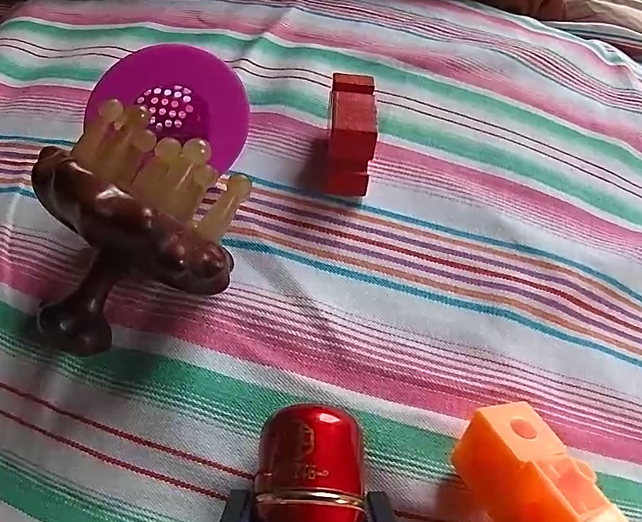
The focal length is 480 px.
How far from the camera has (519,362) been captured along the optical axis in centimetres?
16.4

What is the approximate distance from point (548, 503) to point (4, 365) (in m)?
0.181

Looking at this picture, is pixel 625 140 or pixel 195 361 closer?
pixel 195 361

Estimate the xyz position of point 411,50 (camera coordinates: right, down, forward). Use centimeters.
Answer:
(5.8, -13.9, 28.6)

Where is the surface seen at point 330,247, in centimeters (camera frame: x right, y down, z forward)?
(0.4, -0.5, 18.6)

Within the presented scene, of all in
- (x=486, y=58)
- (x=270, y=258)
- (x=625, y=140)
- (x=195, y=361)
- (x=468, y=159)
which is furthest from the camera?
(x=486, y=58)

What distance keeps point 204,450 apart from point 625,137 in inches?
12.19

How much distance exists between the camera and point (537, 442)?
0.112m

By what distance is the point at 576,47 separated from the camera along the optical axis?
33.5cm

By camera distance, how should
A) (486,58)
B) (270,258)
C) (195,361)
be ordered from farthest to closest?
(486,58)
(270,258)
(195,361)

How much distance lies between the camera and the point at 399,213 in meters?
0.200

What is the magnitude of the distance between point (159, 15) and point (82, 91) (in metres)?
0.099

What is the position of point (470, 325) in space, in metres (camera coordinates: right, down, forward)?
(0.056, 0.022, 0.171)

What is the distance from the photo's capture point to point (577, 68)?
30.8cm

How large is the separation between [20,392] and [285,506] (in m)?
0.109

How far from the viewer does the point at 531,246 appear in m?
0.198

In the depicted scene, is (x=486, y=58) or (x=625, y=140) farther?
(x=486, y=58)

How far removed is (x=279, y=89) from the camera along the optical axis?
247 mm

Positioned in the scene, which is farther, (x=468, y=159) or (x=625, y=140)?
(x=625, y=140)

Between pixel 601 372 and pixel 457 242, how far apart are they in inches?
3.13

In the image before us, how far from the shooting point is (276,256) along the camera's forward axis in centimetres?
18.1

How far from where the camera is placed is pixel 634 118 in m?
0.286

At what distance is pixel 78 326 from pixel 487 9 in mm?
387
